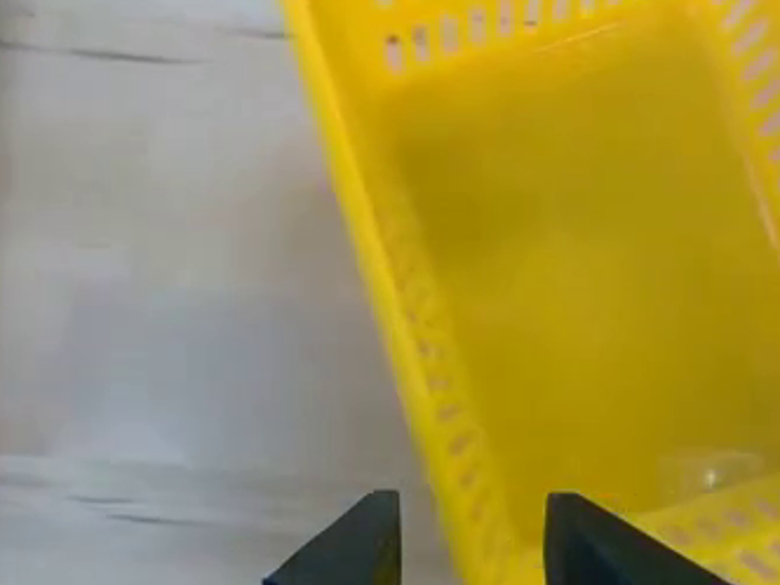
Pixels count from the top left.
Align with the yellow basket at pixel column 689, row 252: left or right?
Right, I think.
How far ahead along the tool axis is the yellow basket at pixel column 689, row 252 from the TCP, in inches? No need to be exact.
Close to 4 inches.
